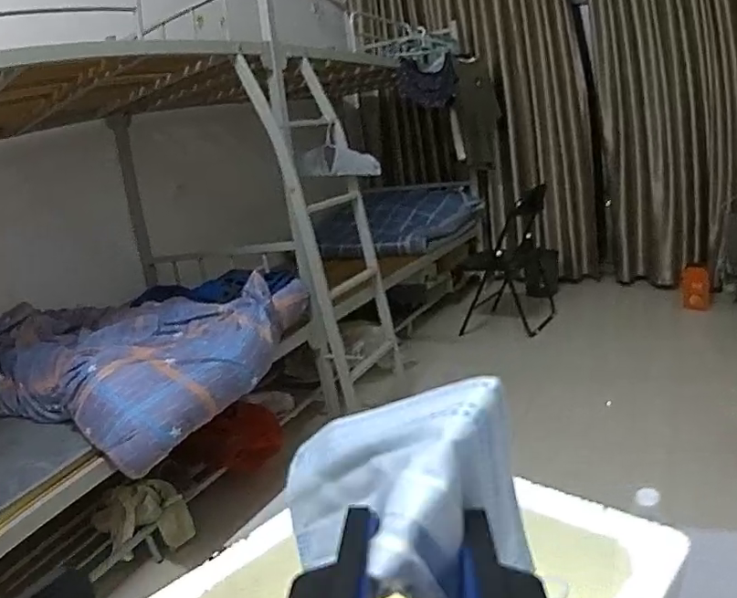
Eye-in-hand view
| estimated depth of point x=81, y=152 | 2.25 m |
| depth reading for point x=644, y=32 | 2.94 m |
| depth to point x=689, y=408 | 1.90 m |
